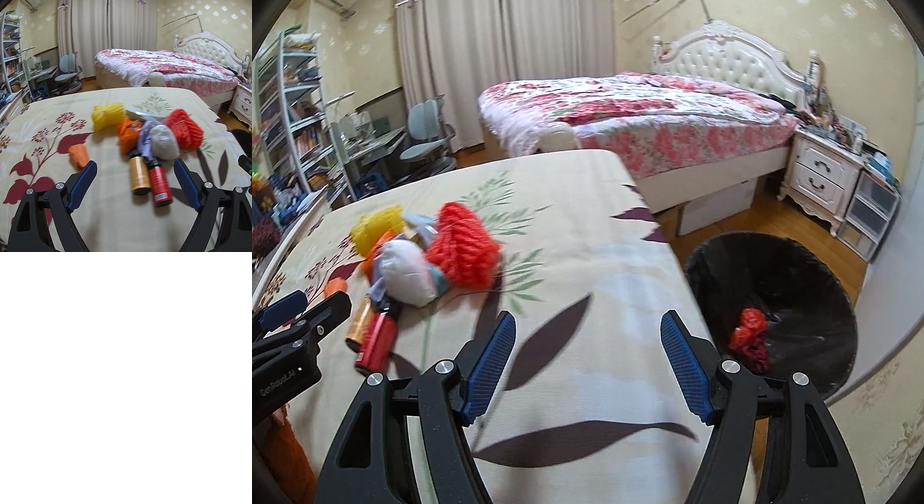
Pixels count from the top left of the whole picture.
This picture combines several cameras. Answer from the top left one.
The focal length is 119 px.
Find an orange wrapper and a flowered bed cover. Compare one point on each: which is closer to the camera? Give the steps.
Orange wrapper: at (128, 133), depth ≈ 18.1 cm
Flowered bed cover: at (162, 66), depth ≈ 70.5 cm
Comparison: 18.1 < 70.5
Closer to the camera: orange wrapper
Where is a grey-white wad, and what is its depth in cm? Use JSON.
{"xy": [164, 142], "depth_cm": 15.9}
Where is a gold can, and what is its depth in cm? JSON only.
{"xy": [139, 176], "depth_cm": 14.3}
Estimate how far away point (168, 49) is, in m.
2.587
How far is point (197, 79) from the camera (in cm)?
76.4
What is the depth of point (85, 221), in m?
0.108
